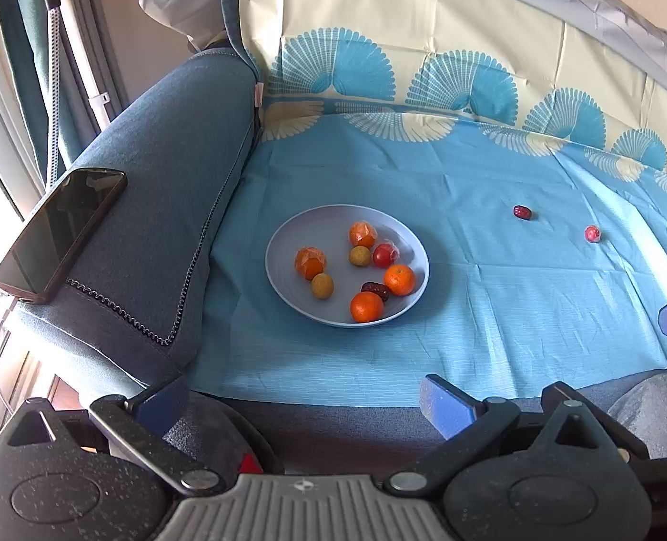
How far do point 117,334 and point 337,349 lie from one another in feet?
0.719

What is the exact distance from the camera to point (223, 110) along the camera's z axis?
0.522 meters

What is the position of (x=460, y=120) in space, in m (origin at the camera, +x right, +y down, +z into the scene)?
(0.288, -0.338, 0.708)

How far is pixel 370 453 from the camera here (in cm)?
31.2

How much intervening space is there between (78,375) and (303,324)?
0.254 m

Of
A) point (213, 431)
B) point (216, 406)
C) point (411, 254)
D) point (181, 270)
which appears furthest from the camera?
point (411, 254)

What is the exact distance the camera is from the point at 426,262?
16.90 inches

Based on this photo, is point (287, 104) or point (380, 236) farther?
point (287, 104)

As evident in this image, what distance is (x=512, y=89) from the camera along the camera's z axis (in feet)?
2.172

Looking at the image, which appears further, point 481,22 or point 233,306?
point 481,22

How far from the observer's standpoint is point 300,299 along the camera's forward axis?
1.309ft

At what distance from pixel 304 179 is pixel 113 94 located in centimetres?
74.0

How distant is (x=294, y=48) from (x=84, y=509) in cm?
78.0

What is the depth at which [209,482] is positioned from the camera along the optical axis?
2.19 inches

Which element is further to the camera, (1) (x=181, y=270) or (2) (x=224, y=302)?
(2) (x=224, y=302)

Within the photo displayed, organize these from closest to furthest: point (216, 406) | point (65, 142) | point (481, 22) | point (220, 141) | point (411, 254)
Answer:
point (216, 406)
point (411, 254)
point (220, 141)
point (481, 22)
point (65, 142)

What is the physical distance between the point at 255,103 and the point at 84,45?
0.443 m

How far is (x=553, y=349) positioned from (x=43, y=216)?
58.7 centimetres

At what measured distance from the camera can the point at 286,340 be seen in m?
0.371

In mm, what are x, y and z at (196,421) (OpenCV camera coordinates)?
(-114, 126, 262)

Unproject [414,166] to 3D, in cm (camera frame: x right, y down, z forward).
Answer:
(14.8, -18.9, 61.5)

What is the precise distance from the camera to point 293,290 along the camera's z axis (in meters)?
0.406

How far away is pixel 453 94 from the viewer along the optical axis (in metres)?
0.685
